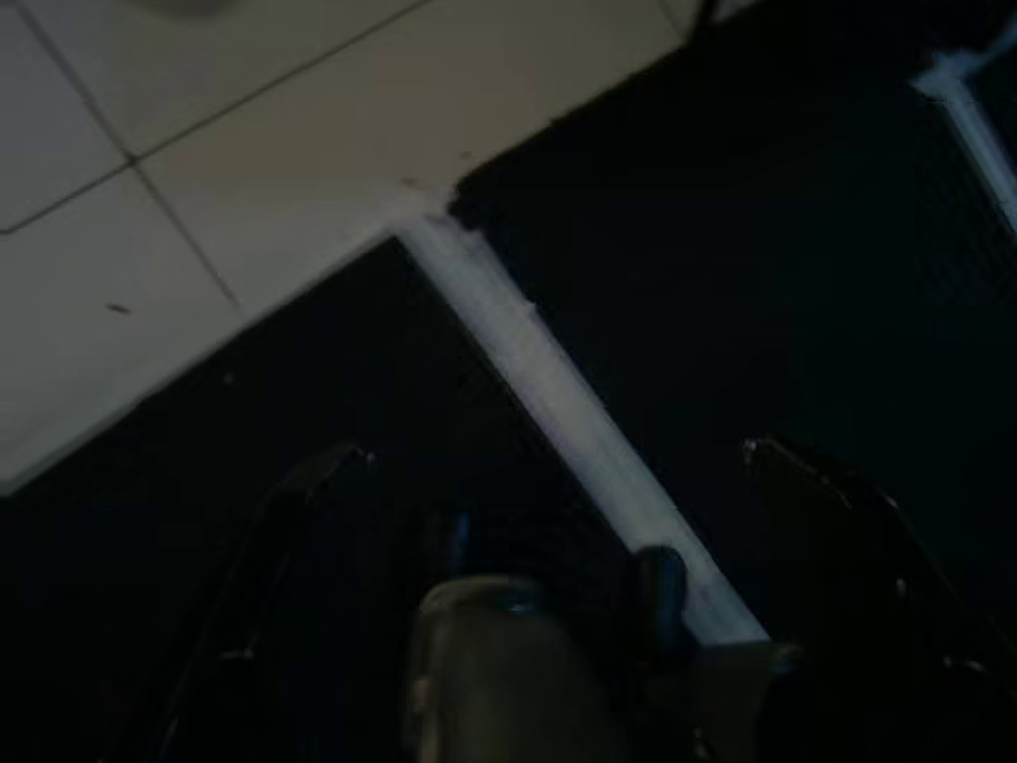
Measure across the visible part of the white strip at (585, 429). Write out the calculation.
Physical size: about 6.7 cm
Edge pixels: (556, 451), (607, 413)
Size in pixels = sqrt((607 - 556)^2 + (451 - 413)^2) = 64 px
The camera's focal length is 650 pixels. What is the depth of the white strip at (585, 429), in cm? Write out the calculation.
Depth = focal length * physical size / size in pixels = 650 * 6.7 / 64 = 68.0 cm
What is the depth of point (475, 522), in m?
0.644
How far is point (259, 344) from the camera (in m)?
0.624
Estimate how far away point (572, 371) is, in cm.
67.6
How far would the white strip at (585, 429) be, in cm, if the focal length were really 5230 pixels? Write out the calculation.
Depth = focal length * physical size / size in pixels = 5230 * 6.7 / 64 = 547.5 cm
